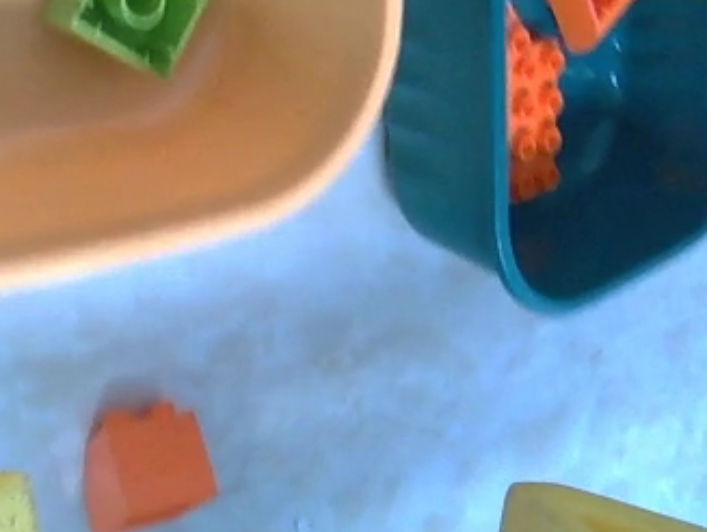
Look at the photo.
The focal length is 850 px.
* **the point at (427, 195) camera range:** 297 mm
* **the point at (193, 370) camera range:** 289 mm
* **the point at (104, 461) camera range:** 259 mm
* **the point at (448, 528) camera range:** 417 mm
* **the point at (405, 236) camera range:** 339 mm
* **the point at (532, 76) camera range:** 340 mm
